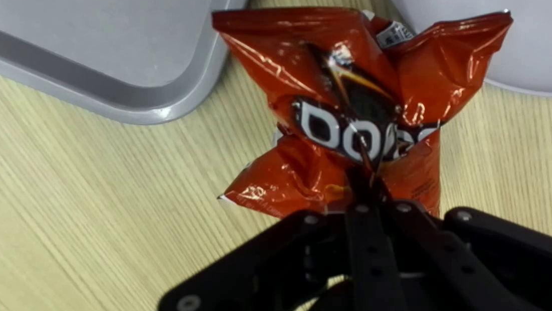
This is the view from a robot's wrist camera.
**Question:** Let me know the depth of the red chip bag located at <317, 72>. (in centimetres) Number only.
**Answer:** 13.4

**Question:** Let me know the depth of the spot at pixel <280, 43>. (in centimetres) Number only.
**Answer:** 13.5

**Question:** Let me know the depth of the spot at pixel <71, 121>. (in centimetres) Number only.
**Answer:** 25.8

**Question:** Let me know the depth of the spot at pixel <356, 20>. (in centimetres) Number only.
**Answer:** 13.2

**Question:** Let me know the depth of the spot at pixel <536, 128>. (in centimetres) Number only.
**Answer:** 23.3

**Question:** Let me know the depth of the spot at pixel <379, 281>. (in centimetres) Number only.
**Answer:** 8.1

